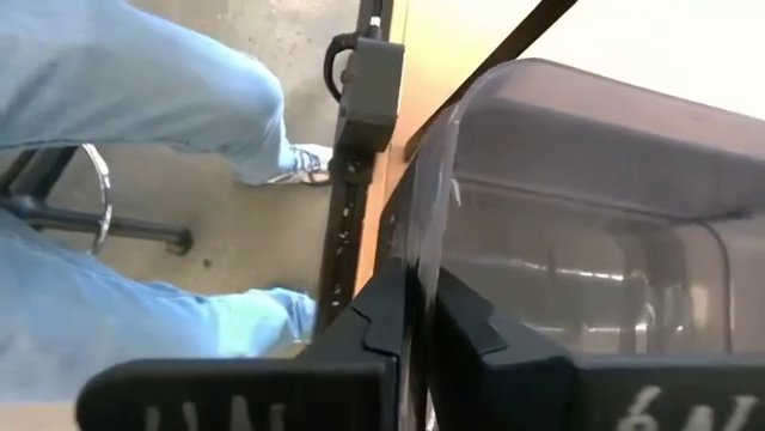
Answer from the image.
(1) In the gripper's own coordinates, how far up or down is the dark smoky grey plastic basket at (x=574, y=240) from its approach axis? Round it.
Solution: down by 3cm
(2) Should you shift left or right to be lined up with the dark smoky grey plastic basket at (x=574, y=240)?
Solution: right
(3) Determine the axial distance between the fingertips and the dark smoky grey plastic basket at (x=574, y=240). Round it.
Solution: 9cm
